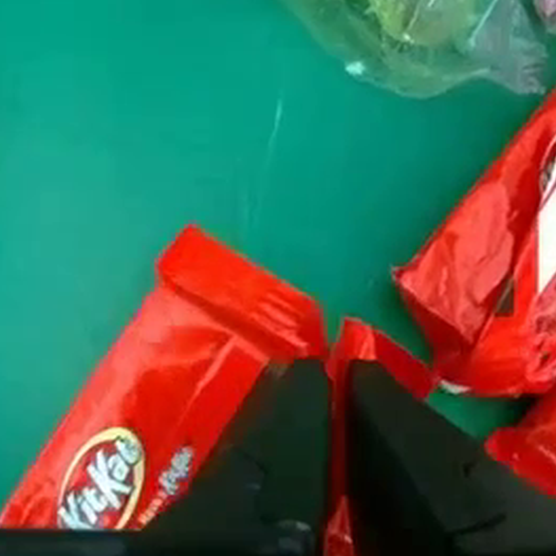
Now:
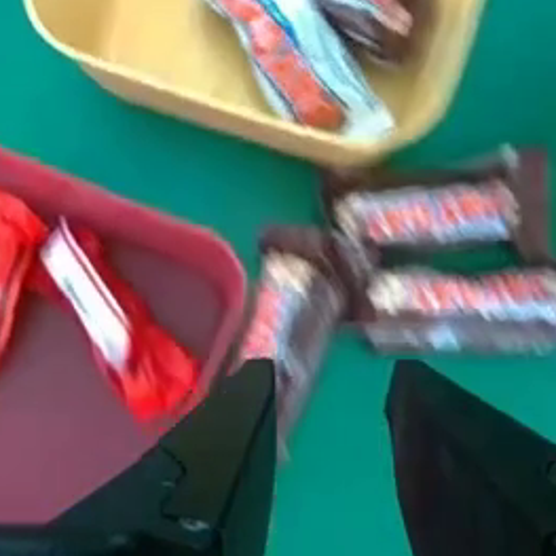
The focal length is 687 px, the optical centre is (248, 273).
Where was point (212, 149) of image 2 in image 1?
out of view
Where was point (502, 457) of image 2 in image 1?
on the gripper
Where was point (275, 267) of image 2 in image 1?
out of view
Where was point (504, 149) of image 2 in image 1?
out of view
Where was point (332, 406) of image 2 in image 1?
out of view
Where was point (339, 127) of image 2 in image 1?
out of view
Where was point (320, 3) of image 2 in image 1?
out of view
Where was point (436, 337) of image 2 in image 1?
out of view
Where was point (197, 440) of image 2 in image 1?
on the gripper
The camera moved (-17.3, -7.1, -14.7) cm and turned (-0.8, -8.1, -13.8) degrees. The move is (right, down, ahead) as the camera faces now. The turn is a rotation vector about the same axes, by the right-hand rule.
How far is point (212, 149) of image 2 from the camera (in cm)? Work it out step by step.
Same point in image 1: out of view, so can't triangulate
Depth by eye ≈ 29.6 cm
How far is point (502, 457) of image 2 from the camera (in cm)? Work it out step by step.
Same point in image 1: it moves with the camera, so can't triangulate
Depth by eye ≈ 7.1 cm
